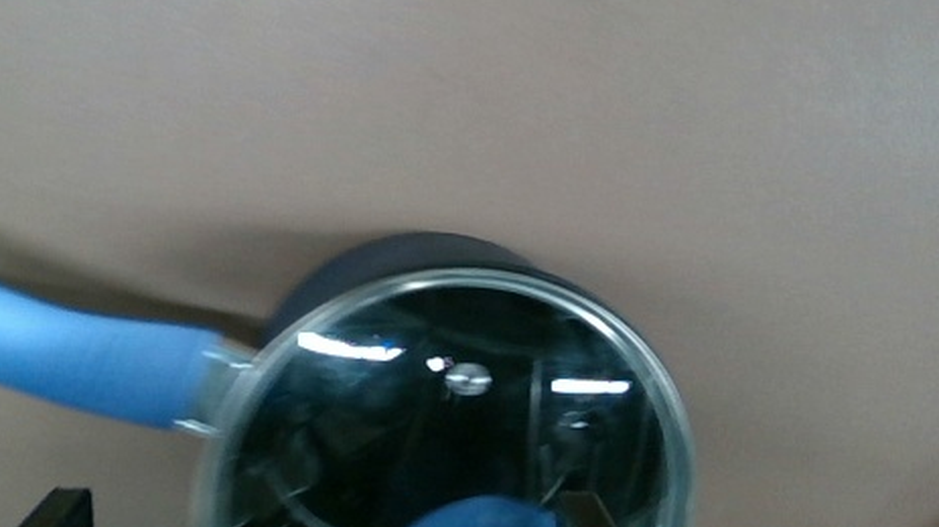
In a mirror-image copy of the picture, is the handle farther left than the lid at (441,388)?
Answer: No
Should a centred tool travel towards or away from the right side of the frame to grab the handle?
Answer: Away from
